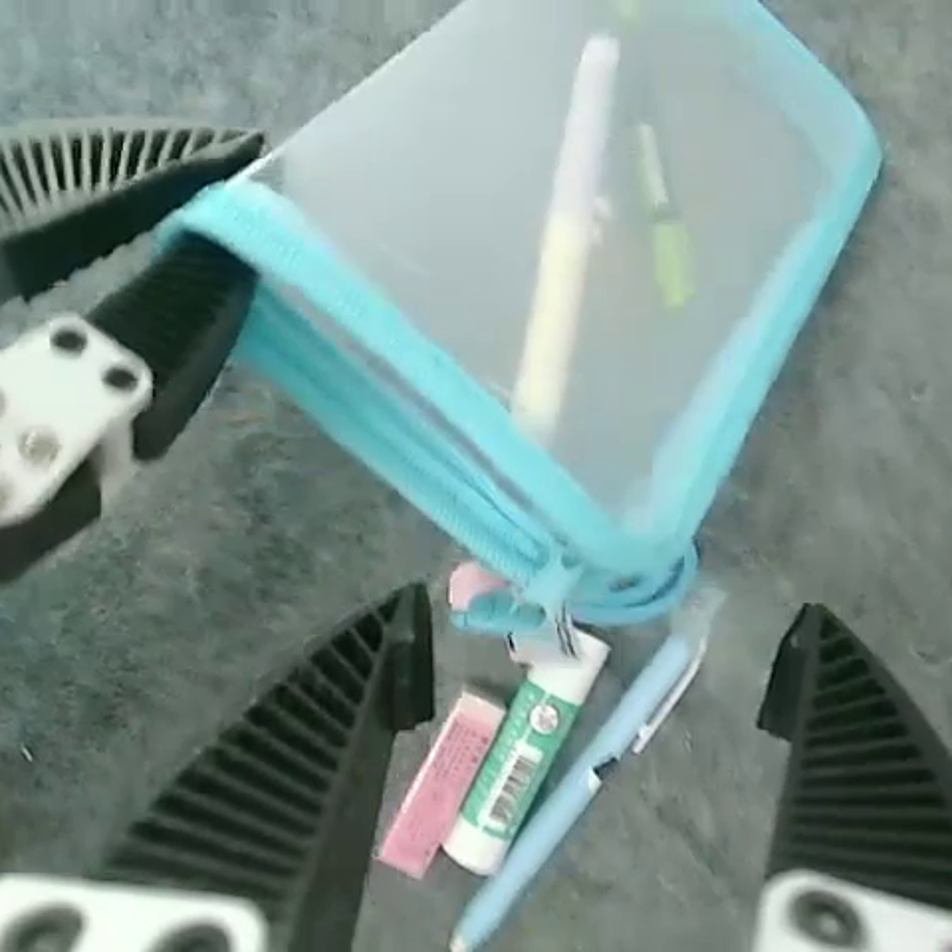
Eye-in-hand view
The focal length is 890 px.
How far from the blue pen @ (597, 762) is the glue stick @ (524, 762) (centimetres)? 2.8 centimetres.
